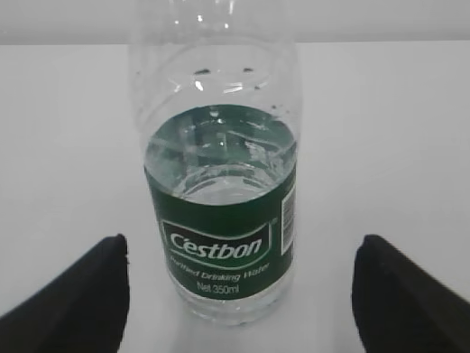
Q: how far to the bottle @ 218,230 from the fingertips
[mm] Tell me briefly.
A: roughly 33 mm
